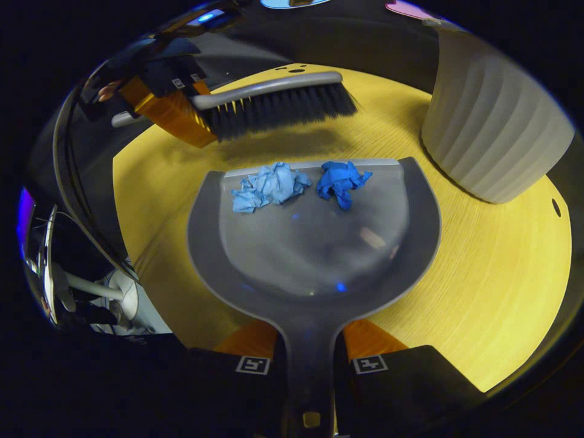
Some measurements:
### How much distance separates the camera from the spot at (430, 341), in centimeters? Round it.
It's roughly 11 cm from the lens.

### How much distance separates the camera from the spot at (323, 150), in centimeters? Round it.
It's roughly 24 cm from the lens.

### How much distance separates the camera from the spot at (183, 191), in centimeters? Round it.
It's roughly 25 cm from the lens.

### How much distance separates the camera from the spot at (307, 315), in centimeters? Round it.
It's roughly 12 cm from the lens.

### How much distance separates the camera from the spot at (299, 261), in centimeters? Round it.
It's roughly 16 cm from the lens.

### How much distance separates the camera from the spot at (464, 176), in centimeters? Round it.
It's roughly 15 cm from the lens.

